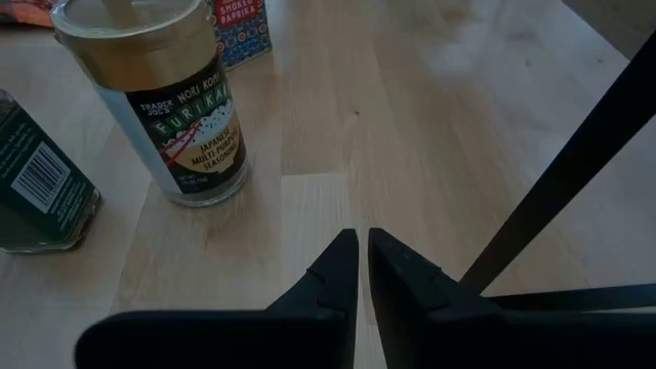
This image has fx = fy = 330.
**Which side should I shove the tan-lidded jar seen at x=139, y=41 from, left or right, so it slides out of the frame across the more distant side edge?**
Left

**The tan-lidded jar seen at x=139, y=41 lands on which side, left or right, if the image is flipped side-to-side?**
Right

